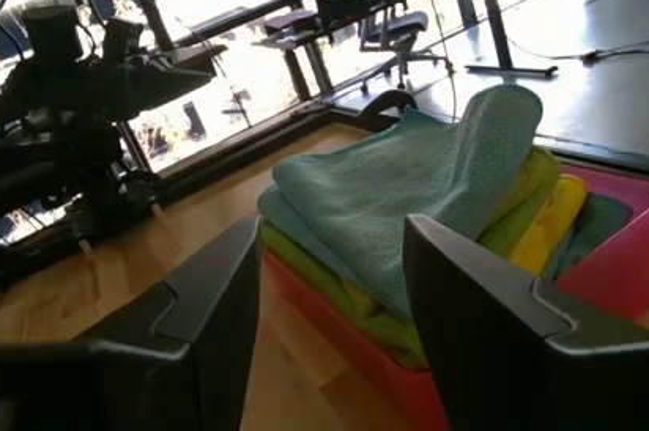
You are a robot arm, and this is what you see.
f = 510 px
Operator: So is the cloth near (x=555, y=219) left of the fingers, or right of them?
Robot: Right, no doubt.
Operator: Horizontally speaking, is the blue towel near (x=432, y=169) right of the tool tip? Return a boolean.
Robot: true
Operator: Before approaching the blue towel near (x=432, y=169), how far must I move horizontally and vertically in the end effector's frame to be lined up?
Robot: It's 0.088 meters to the right and 0.080 meters down in the gripper's frame.
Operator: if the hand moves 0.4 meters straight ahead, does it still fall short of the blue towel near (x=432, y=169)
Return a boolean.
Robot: false
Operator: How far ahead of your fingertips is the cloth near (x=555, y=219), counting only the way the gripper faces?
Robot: It's 0.182 meters.
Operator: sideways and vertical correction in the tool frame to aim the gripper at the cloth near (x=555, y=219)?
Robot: In the tool frame, pointing the fingers straight at the cloth near (x=555, y=219) calls for a shift of 0.154 meters to the right and 0.095 meters down.
